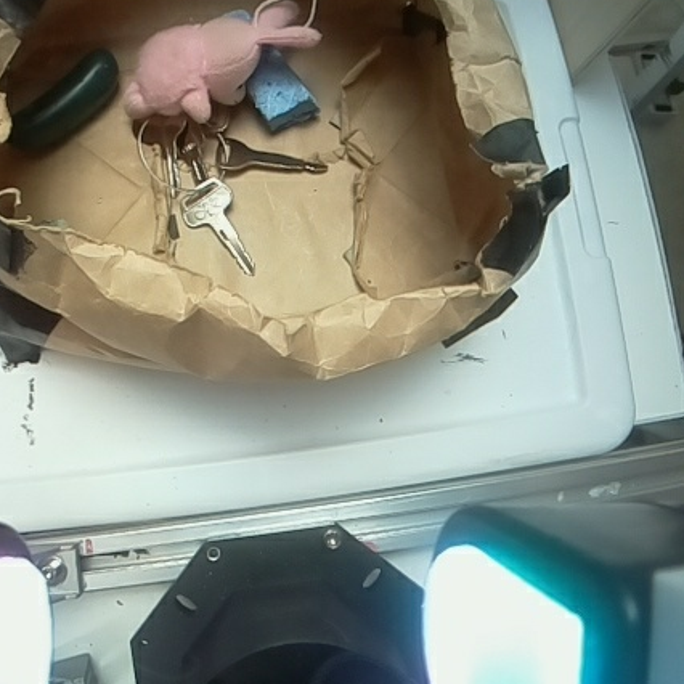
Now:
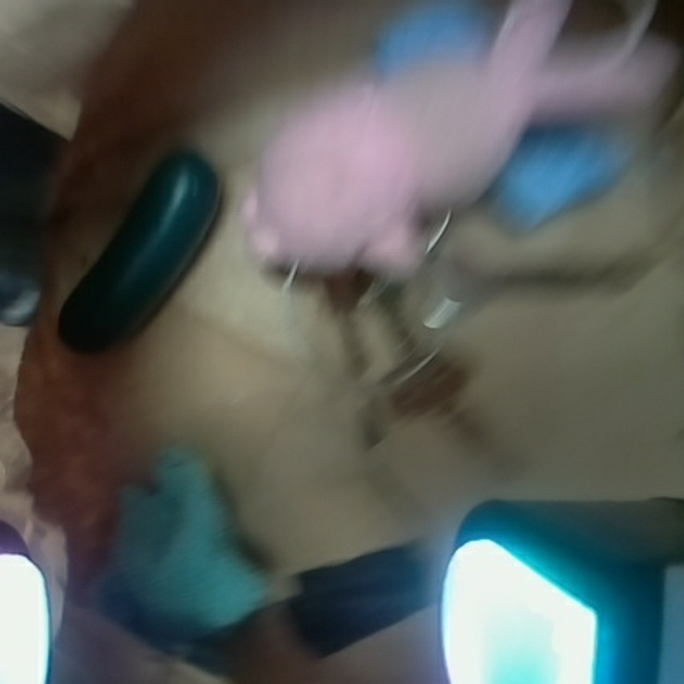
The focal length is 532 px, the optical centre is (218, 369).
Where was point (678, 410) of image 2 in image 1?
[343, 239]
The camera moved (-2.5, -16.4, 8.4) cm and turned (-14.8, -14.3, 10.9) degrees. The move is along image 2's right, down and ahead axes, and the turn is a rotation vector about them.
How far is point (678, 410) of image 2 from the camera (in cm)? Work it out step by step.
In image 1: (343, 239)
Lens distortion: too large to triangulate
Depth by eye ≈ 14.4 cm
